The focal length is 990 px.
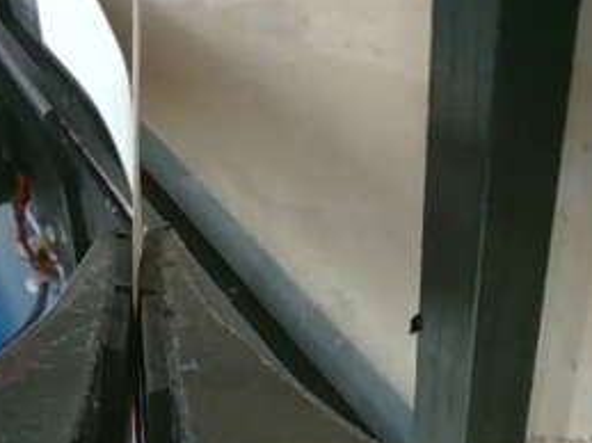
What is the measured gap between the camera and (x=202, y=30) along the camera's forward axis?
27.0cm

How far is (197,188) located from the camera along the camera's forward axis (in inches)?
12.33

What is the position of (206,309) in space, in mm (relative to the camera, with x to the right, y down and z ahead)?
(-10, 9, 109)

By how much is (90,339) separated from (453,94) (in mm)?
83

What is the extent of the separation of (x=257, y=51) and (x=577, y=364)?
10.9cm

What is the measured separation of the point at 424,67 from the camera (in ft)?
0.603

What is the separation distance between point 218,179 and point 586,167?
0.502 ft

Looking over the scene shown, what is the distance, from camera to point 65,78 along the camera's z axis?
15.10 inches

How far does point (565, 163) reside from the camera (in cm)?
16.2

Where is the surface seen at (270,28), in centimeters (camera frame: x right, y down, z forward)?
(-0.6, -4.6, 23.3)

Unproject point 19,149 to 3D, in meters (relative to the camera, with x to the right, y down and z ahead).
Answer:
(-0.145, -0.037, 0.505)

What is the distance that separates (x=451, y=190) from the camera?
0.170 m

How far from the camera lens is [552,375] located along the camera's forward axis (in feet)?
0.609

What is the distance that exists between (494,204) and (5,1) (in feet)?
1.082

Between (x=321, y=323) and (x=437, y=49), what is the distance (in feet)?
0.402

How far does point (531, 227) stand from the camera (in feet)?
0.553

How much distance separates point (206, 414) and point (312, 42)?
0.483 feet

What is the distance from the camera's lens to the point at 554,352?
7.20 inches
